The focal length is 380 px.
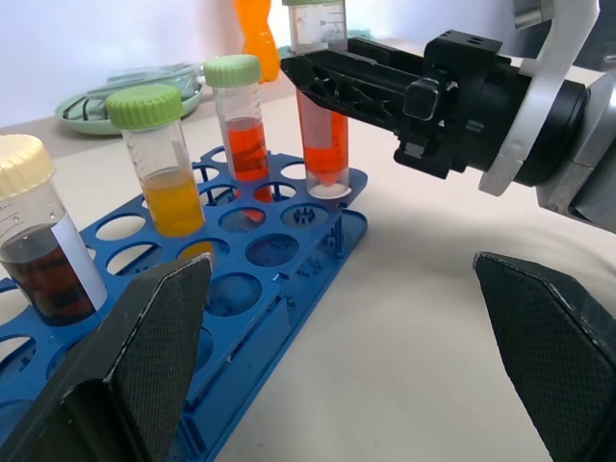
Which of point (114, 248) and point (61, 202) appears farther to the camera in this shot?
point (114, 248)

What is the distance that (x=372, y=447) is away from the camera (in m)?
0.16

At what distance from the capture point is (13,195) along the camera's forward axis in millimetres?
127

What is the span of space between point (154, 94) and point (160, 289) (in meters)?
0.14

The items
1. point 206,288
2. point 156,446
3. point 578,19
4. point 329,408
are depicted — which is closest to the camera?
point 156,446

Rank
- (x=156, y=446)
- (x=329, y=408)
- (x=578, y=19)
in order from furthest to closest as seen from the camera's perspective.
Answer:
(x=329, y=408)
(x=578, y=19)
(x=156, y=446)

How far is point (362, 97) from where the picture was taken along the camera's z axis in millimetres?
181

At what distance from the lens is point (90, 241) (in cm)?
21.4

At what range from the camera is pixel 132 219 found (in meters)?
0.26

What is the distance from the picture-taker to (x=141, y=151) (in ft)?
0.60

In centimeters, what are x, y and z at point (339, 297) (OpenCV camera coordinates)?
(2.0, 3.9, 22.8)

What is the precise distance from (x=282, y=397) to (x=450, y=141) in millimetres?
142

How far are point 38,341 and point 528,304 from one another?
17.4 cm

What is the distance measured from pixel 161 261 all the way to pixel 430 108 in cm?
14.7

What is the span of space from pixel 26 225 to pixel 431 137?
167 mm

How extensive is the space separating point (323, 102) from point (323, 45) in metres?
0.03

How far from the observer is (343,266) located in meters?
0.25

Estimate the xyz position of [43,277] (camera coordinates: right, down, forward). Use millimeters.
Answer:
(-100, 17, 146)

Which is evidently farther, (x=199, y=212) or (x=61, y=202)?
(x=199, y=212)

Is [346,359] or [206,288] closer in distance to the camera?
[206,288]

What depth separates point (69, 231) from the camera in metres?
0.15

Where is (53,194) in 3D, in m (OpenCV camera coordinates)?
(-0.094, -0.014, 0.142)

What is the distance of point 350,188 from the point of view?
0.24 meters
